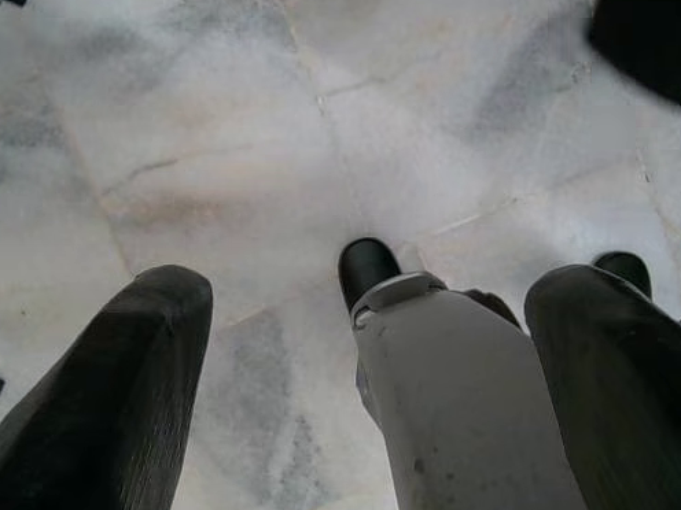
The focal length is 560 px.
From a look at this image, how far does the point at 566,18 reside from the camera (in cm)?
61.1

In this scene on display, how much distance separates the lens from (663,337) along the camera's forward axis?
0.073m

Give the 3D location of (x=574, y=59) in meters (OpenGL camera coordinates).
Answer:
(0.256, 0.214, -0.614)

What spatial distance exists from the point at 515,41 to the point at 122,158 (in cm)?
45.1

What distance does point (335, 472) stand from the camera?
0.644 metres

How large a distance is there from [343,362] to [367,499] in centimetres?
16.5

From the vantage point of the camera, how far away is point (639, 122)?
2.032 feet

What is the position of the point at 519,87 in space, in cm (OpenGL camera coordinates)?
(19.6, 18.4, -61.5)

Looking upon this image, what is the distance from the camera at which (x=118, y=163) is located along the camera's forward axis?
621 mm

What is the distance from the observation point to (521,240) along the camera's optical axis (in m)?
0.625

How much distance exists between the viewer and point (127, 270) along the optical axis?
0.631 metres

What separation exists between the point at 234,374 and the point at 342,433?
14.2 centimetres

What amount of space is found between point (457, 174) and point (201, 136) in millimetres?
287

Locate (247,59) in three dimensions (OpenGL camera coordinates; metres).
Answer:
(-0.101, 0.214, -0.611)

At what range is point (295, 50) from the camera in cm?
61.0

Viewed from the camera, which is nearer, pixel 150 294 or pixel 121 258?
pixel 150 294

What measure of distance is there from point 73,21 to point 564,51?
54.0 cm

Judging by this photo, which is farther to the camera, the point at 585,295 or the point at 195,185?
the point at 195,185

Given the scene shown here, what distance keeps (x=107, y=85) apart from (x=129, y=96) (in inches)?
1.07

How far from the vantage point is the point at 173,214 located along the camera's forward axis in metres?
0.624

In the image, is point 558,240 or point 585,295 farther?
point 558,240
